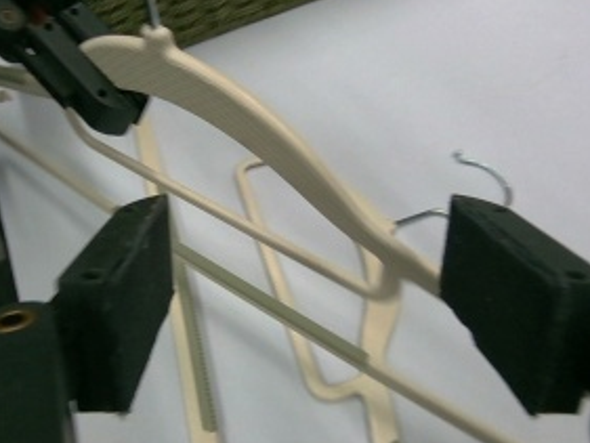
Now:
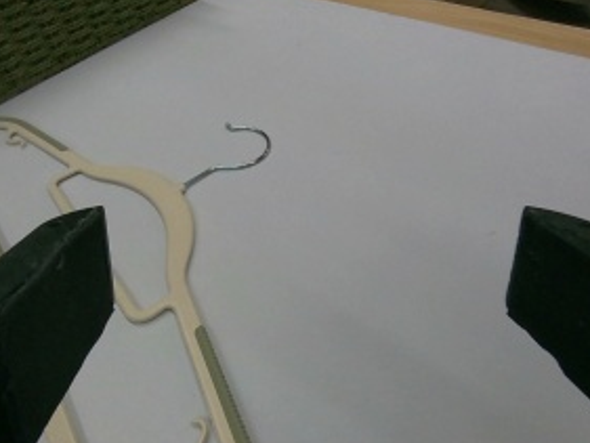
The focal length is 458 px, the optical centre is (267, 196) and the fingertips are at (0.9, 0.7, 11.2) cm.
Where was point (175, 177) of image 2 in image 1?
[383, 207]
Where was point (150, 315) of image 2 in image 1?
[335, 397]
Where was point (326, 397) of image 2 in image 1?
out of view
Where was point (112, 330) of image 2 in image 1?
[288, 396]
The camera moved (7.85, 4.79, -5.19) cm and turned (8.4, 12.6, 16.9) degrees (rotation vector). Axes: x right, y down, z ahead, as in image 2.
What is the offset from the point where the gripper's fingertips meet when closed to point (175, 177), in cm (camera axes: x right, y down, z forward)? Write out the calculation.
Same point in image 1: (383, 207)
Lens distortion: small
Without the rotation = (383, 207) rotated by (-8.4, -12.6, -16.9) degrees = (290, 254)
Disparity in x = 290 - 175 = 115 px
Pixels from centre = 290 - 267 = 23 px
Depth = (focal length * move right - pixels from centre * move ahead) / disparity = (458 * 7.85 - 23 * (-5.19)) / 115 = (3595.3 - (-119.37)) / 115 = 3714.67 / 115 = 32.3 cm
Right of the camera = (x - centre x) * depth / focal length = (175 - 267) * 32.3 / 458 = -6.5 cm
Down from the camera = (y - centre y) * depth / focal length = (177 - 196) * 32.3 / 458 = -1.3 cm
Offset = (right, down, depth) - fingertips = (-6.5, -1.3, 32.3) - (0.9, 0.7, 11.2) = (-7.4, -2.0, 21.1) cm
Between the fingers? no
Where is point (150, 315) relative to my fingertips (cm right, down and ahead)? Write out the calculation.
Same point in image 1: (335, 397)
Lens distortion: small
Without the rotation = (335, 397) rotated by (-8.4, -12.6, -16.9) degrees = (305, 461)
Disparity in x = 305 - 150 = 155 px
Pixels from centre = 305 - 267 = 38 px
Depth = (focal length * move right - pixels from centre * move ahead) / disparity = (458 * 7.85 - 38 * (-5.19)) / 155 = (3595.3 - (-197.22)) / 155 = 3792.52 / 155 = 24.5 cm
Right of the camera = (x - centre x) * depth / focal length = (150 - 267) * 24.5 / 458 = -6.3 cm
Down from the camera = (y - centre y) * depth / focal length = (315 - 196) * 24.5 / 458 = 6.4 cm
Offset = (right, down, depth) - fingertips = (-6.3, 6.4, 24.5) - (0.9, 0.7, 11.2) = (-7.2, 5.7, 13.3) cm
Between the fingers? no
